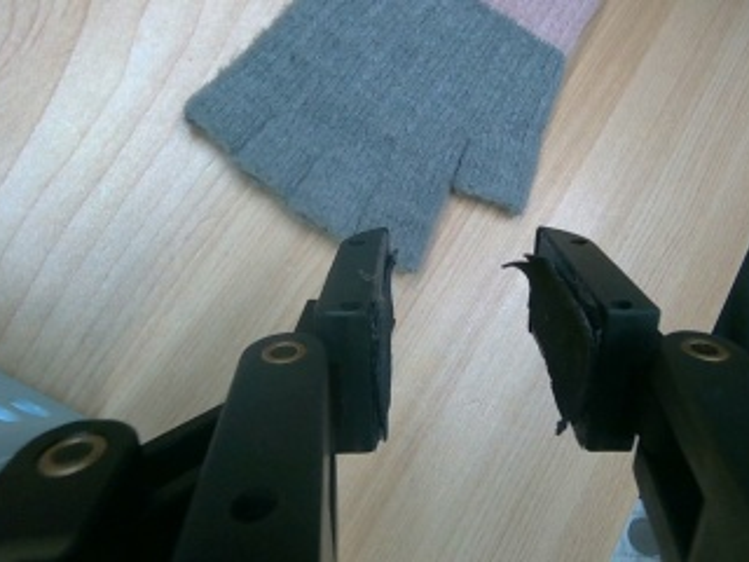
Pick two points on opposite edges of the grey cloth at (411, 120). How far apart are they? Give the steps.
True size ≈ 11.0 cm
Edges: (267, 31), (527, 193)
Size in pixels = √((527 - 267)² + (193 - 31)²) = 306 px
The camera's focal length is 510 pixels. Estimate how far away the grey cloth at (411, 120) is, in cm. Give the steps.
Distance = focal length × true size / size in pixels = 510 × 11.0 / 306 = 18.3 cm
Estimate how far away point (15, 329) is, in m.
0.15
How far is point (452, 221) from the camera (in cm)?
18.7
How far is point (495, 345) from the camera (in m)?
0.18
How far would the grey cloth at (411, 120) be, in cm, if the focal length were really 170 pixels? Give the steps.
Distance = focal length × true size / size in pixels = 170 × 11.0 / 306 = 6.1 cm
